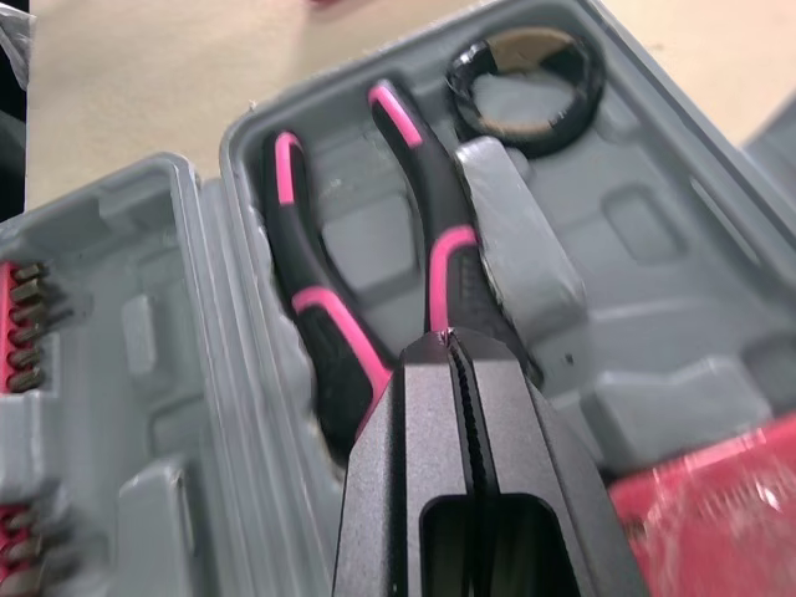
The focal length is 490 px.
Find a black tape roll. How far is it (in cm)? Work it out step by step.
Location: (551, 50)
Edges: (449, 68), (596, 106)
Apparent size = √((596 − 449)² + (106 − 68)²) = 152 px
Actual size ≈ 4.4 cm
Distance from the camera = focal length × actual size / apparent size = 490 × 4.4 / 152 = 14.2 cm
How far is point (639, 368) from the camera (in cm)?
10.9
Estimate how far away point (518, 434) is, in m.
0.07
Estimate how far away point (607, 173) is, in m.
0.13
